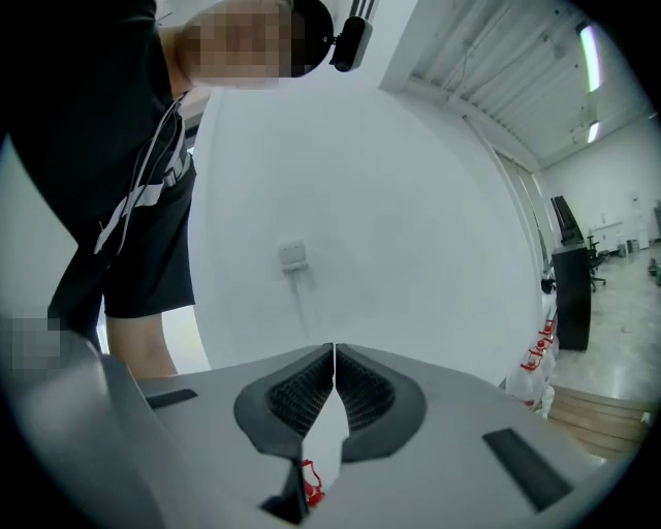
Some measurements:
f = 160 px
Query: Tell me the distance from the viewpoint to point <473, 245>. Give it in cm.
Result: 64.1
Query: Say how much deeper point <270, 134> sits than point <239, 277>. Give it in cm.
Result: 7.6
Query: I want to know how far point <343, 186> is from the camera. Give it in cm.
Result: 54.7
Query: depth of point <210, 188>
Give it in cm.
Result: 46.1
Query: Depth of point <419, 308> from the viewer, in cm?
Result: 54.2
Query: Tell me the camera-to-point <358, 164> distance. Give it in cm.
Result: 57.3
